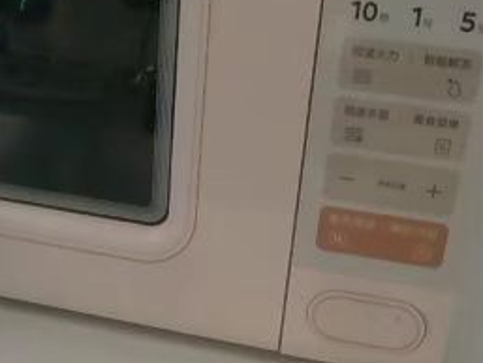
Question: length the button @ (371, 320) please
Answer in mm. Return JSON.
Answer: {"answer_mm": 57}

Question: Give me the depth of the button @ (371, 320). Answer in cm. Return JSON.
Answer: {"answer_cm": 36.2}

